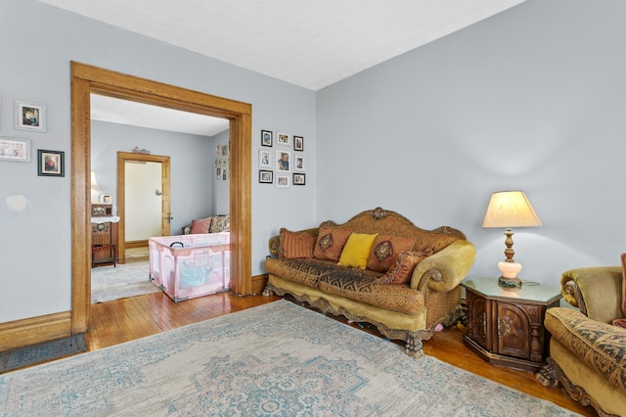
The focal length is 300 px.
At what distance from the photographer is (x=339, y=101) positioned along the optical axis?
4.39 meters

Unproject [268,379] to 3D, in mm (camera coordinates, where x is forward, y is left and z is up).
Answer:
(2025, 300, -1149)

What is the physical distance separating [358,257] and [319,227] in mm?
1255

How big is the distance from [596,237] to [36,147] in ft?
15.3

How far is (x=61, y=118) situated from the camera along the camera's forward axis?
2.74 m

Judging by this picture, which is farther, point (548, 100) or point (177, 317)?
point (177, 317)

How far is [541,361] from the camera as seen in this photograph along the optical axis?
208cm

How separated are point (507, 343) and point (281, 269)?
232 cm

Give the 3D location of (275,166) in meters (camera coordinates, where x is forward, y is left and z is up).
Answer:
(4.29, 0.54, 0.59)

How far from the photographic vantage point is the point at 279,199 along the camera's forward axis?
171 inches

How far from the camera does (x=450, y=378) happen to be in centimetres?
204

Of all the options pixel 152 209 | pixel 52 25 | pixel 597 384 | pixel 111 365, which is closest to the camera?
pixel 597 384

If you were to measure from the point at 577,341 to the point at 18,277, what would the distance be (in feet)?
13.4

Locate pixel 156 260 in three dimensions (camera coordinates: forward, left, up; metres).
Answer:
(4.43, 2.30, -0.77)

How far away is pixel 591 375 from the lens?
1610 mm

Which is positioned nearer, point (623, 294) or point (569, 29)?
point (623, 294)

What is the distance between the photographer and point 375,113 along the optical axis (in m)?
3.92

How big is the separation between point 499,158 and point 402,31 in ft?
5.27

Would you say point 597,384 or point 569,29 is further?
point 569,29

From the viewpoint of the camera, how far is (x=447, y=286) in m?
2.36

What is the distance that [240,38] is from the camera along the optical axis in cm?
324

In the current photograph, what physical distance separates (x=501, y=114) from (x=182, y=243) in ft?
14.4

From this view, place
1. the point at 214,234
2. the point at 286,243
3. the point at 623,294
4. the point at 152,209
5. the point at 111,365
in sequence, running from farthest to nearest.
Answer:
1. the point at 152,209
2. the point at 214,234
3. the point at 286,243
4. the point at 111,365
5. the point at 623,294
